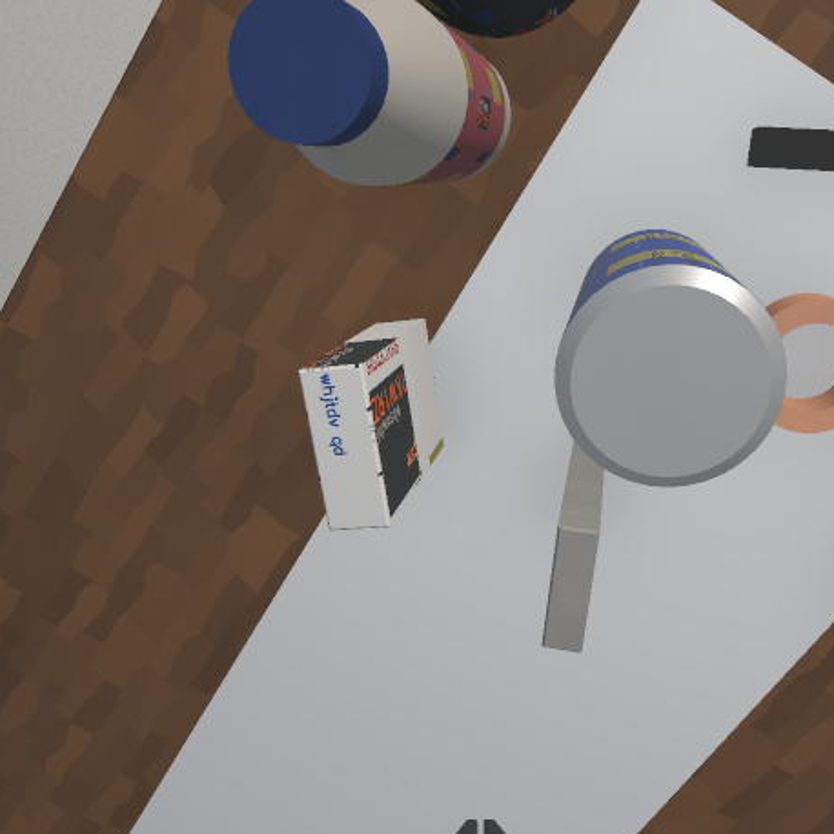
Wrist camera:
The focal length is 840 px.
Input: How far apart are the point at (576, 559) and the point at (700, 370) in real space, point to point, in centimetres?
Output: 8.1 centimetres
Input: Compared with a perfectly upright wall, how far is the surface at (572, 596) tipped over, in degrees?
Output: 90°
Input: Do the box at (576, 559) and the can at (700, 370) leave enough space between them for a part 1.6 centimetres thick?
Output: yes
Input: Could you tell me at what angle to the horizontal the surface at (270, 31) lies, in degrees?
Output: 0°
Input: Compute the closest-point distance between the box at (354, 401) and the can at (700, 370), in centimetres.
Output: 6.1 centimetres
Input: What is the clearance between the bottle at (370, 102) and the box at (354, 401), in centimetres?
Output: 5.2 centimetres
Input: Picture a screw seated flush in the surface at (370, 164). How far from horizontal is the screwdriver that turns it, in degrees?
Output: 19°
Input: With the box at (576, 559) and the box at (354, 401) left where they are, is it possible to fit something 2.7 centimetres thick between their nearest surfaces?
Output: yes
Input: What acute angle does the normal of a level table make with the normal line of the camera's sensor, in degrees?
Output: 21°
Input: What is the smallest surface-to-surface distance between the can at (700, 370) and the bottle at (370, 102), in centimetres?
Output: 5.2 centimetres
